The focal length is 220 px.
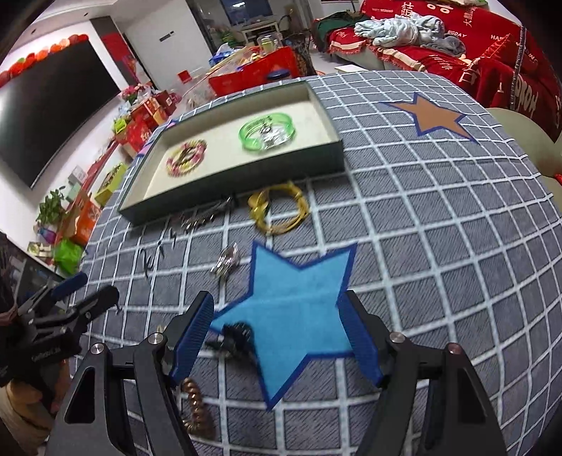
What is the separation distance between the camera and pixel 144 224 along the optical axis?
255mm

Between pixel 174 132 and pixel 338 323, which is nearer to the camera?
pixel 338 323

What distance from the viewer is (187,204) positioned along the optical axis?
0.780 ft

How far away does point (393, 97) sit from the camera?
0.939 feet

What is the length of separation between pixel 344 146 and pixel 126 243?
309 millimetres

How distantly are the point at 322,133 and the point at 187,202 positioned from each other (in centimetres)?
18.5

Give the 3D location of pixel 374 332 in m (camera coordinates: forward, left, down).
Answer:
(0.076, -0.039, 0.042)

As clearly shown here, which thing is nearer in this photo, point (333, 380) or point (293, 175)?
point (333, 380)

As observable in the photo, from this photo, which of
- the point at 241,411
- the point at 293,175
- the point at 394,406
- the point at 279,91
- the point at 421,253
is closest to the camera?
the point at 394,406

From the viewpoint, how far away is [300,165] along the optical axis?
20.7cm

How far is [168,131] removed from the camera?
1.160 feet

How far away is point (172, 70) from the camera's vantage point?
10.658 ft

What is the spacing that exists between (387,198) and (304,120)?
6.91 inches

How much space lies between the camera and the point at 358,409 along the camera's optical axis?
0.097 metres

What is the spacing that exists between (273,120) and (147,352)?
0.307 m

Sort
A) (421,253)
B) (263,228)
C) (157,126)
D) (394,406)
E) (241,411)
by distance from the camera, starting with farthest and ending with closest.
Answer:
1. (157,126)
2. (263,228)
3. (421,253)
4. (241,411)
5. (394,406)

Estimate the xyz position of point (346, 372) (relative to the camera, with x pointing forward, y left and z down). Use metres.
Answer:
(0.115, -0.044, 0.093)

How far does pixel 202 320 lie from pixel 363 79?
1.588ft

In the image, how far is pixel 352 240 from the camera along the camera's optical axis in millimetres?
168

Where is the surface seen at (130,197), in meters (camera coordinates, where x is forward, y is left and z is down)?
(0.264, 0.219, -0.048)

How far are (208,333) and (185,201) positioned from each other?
0.492 feet

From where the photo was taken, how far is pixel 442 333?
0.108m

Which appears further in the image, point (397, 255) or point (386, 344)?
point (397, 255)
